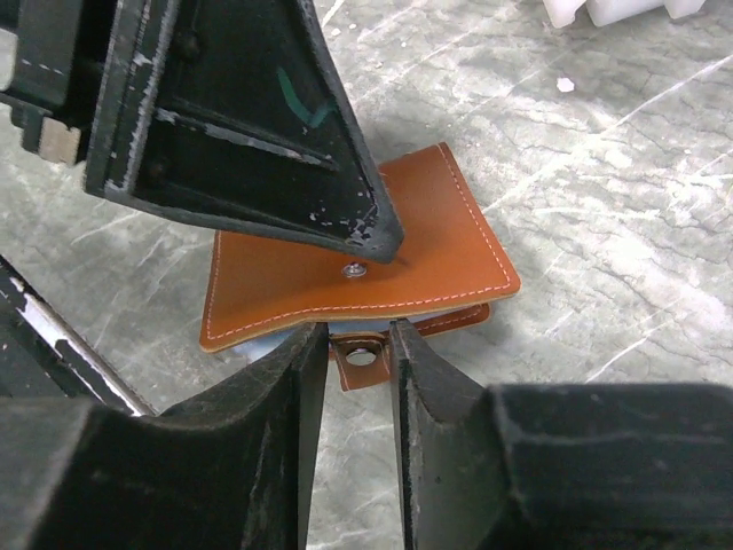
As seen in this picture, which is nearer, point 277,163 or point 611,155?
point 277,163

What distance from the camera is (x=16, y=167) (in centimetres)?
24.6

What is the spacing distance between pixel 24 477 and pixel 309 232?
10.5cm

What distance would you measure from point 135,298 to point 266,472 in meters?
0.174

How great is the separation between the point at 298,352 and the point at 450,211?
0.280 ft

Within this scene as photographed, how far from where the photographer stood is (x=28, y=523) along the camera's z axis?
0.029m

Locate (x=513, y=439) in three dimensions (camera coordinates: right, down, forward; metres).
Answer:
(0.010, 0.012, 0.032)

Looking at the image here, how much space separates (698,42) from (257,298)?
0.205m

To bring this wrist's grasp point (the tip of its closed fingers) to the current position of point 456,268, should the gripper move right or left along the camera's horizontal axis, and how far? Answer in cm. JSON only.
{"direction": "right", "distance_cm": 3.0}

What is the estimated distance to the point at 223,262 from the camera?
0.164 metres

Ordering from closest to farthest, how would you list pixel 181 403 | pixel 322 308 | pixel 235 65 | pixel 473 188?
pixel 181 403, pixel 235 65, pixel 322 308, pixel 473 188

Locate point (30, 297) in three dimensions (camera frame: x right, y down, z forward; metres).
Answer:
(-0.176, 0.013, 0.227)

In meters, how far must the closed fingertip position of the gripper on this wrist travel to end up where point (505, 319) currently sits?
0.062

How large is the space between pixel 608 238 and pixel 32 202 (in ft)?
0.930

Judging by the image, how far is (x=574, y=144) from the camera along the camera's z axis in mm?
186

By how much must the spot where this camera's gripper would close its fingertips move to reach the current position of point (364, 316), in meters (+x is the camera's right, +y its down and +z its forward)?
(0.000, -0.003, -0.008)

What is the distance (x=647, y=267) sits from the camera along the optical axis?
0.562ft

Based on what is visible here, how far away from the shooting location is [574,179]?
0.602 feet

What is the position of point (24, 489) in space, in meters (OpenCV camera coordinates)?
(-0.023, 0.015, 0.030)

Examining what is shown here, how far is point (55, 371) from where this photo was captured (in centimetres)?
21.4

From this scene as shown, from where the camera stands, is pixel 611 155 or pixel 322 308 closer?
pixel 322 308

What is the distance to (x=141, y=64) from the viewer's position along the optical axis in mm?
91

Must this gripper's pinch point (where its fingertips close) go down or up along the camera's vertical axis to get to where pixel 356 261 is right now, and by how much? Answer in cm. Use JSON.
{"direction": "up", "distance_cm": 2.0}

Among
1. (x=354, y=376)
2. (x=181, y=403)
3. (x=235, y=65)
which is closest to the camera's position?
(x=181, y=403)

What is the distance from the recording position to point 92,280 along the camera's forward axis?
8.70 inches

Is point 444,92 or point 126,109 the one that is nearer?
point 126,109

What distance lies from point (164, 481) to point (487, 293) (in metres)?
0.116
